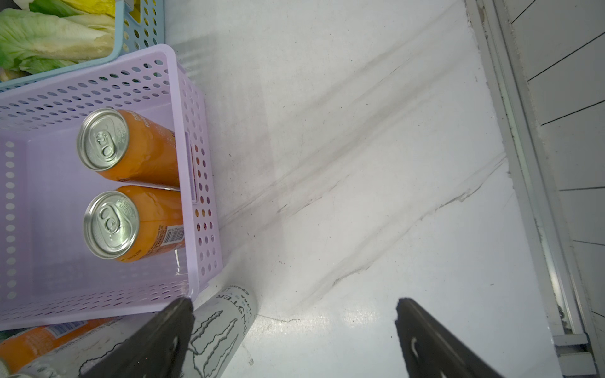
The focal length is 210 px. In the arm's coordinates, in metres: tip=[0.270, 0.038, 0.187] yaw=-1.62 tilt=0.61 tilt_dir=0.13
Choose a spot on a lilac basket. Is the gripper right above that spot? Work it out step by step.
Lilac basket: at (60, 285)
Where the gripper would land: (313, 252)
Gap right in the picture ≈ -0.371 m
Gap up in the picture ≈ -0.051 m
Picture right, in the arm's axes = (cos(yaw), sin(yaw)) = (cos(-1.62), sin(-1.62)) = (-0.049, -0.999)
Picture up, in the arm's axes = (-sin(yaw), cos(yaw)) = (0.999, -0.049)
Move = gap right × picture right + gap up × picture up = -0.371 × (-0.049, -0.999) + (-0.051) × (0.999, -0.049) = (-0.033, 0.373) m
Goal = tip + move = (0.270, 0.038) + (-0.033, 0.373) = (0.237, 0.411) m
Distance to move = √((-0.033)² + 0.373²) = 0.374 m
Lined up (within 0.02 m)? 0.374 ≥ 0.02, so no
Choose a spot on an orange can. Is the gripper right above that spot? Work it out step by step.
Orange can: at (127, 147)
Where the gripper would land: (313, 252)
Gap right in the picture ≈ -0.158 m
Gap up in the picture ≈ 0.096 m
Picture right, in the arm's axes = (cos(yaw), sin(yaw)) = (cos(-1.62), sin(-1.62)) = (-0.049, -0.999)
Picture up, in the arm's axes = (-sin(yaw), cos(yaw)) = (0.999, -0.049)
Move = gap right × picture right + gap up × picture up = -0.158 × (-0.049, -0.999) + 0.096 × (0.999, -0.049) = (0.104, 0.153) m
Goal = tip + move = (0.270, 0.038) + (0.104, 0.153) = (0.374, 0.191) m
Distance to move = √(0.104² + 0.153²) = 0.185 m
Lined up (within 0.02 m)? 0.185 ≥ 0.02, so no
